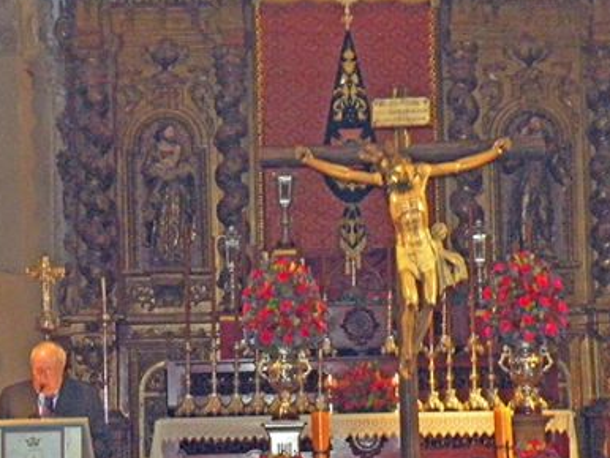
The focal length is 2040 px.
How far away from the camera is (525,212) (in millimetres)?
19952

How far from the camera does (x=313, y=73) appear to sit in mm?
20207

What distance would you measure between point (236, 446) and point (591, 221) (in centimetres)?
532

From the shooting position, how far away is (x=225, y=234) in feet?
64.4

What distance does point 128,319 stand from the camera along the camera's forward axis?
1968 centimetres

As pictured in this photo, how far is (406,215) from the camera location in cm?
1351

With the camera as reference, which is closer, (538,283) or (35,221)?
(538,283)

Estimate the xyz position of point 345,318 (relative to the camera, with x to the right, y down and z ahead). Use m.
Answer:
(0.37, 0.83, 18.90)

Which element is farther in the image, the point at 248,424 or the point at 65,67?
the point at 65,67

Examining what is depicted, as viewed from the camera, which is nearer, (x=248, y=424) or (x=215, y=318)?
(x=248, y=424)

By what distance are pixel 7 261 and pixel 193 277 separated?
71.0 inches

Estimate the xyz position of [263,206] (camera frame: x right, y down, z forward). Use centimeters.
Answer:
(-41, -22, 2003)

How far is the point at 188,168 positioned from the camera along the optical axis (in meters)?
20.0

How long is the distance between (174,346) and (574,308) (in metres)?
3.90

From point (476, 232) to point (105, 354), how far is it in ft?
12.0

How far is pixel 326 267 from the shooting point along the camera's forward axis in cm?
1981

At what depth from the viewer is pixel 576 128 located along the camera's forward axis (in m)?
20.1

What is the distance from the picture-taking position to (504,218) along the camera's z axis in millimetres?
20093

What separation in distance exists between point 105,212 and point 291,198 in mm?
1808

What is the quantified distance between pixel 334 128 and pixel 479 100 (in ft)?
4.79

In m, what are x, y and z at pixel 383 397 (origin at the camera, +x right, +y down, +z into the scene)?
(0.64, 1.37, 16.57)
